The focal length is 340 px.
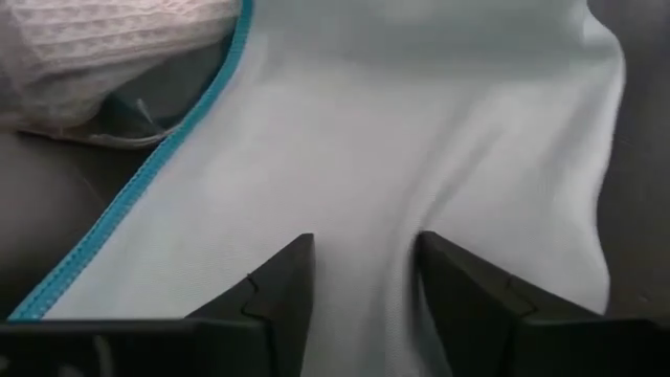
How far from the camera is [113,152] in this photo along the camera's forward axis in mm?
141

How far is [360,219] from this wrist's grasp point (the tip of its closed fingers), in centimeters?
1.4

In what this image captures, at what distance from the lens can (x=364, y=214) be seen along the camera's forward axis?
4.74 inches

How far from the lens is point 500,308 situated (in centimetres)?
6.3

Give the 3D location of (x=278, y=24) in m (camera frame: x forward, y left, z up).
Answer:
(0.168, 0.029, 0.084)

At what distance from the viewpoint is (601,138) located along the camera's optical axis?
12.5cm

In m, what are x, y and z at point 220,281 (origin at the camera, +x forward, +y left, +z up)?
(0.112, 0.039, -0.030)

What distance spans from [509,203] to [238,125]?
11.1 centimetres

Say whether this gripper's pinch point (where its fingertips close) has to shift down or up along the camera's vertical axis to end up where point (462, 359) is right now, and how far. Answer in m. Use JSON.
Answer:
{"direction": "down", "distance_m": 0.020}

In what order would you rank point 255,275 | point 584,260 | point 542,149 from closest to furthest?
point 255,275, point 584,260, point 542,149

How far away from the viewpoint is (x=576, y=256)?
10.6 cm

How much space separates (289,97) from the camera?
5.91 inches

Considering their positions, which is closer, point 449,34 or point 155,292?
point 155,292

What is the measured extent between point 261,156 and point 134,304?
6.7 centimetres

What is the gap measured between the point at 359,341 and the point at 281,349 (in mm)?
43

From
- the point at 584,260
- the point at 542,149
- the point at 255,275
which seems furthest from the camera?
the point at 542,149

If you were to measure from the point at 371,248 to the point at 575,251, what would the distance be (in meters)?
0.065

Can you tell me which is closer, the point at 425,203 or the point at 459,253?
the point at 459,253

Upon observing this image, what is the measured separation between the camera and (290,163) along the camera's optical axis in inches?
5.25

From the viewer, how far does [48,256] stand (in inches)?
4.62

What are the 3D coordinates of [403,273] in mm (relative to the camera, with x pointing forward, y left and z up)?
(107, -21, -26)

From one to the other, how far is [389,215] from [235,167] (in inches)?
2.49

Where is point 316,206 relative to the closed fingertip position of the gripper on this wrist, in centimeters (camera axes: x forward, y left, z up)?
(1.4, 1.8, 1.4)

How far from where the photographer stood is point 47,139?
0.144 meters

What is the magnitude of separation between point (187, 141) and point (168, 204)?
0.099 feet

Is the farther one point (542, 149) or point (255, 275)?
point (542, 149)

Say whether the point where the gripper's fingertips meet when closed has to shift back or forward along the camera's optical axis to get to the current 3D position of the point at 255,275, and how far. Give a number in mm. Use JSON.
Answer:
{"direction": "back", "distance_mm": 34}
